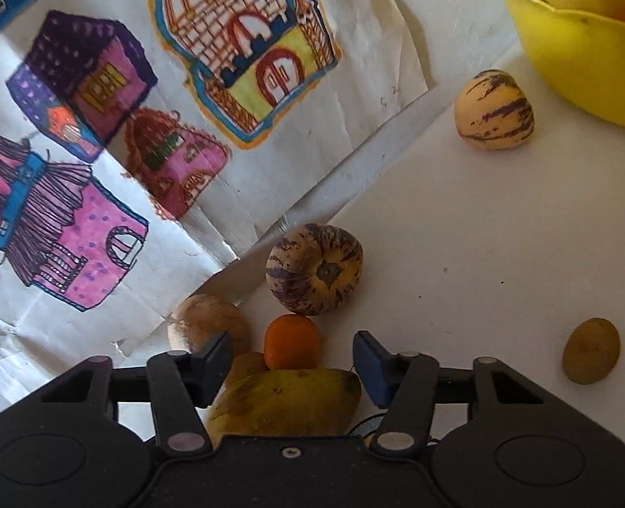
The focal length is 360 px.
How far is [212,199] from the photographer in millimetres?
183

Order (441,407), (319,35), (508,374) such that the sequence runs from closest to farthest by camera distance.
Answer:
(508,374) < (441,407) < (319,35)

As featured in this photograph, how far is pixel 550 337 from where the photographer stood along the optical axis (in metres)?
0.135

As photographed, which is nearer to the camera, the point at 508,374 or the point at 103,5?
the point at 508,374

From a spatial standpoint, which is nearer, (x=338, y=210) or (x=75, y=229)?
(x=75, y=229)

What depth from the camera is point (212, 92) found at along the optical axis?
15.4 centimetres

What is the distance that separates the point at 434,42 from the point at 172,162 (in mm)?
192

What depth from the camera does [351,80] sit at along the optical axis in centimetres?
19.0

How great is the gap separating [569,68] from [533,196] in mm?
83

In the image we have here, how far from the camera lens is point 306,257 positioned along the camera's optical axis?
0.174m

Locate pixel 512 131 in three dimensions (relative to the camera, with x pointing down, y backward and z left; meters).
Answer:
(-0.071, -0.176, -0.117)

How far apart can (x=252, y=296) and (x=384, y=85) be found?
0.160 metres

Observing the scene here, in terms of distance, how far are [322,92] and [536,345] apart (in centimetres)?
16.9

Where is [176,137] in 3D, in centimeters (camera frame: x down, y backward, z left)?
(-5.6, -15.7, 6.5)

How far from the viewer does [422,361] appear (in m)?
0.091

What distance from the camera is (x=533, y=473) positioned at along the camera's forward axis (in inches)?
1.71

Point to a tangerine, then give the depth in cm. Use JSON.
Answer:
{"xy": [292, 342], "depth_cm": 16.8}

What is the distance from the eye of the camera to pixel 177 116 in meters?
0.152
